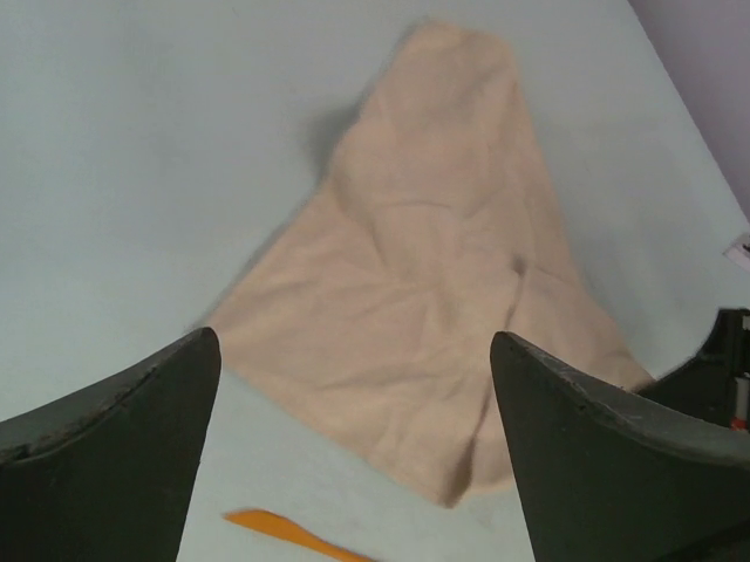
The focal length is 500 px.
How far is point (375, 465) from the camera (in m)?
0.390
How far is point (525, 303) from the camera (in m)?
0.490
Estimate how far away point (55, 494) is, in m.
0.071
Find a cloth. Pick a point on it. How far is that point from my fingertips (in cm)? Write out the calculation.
Where the fingertips would meet: at (351, 343), depth ≈ 14.9 cm
Cloth: at (417, 262), depth ≈ 46.3 cm
Forward = object depth - fingertip depth = 46.3 - 14.9 = 31.4 cm
Right of the fingertips ≈ 5.8 cm
Down from the fingertips ≈ -3.7 cm
Total distance = √(forward² + right² + down²) = √(31.4² + 5.8² + (-3.7)²) = 32.1 cm
